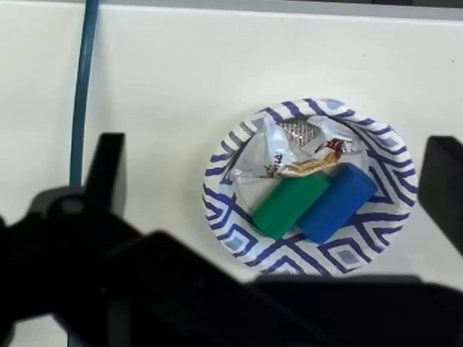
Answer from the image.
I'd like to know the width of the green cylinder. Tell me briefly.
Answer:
Around 0.027 m across.
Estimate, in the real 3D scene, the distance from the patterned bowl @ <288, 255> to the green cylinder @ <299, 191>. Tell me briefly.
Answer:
0.058 m or so.
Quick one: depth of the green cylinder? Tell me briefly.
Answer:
Somewhere near 0.405 m.
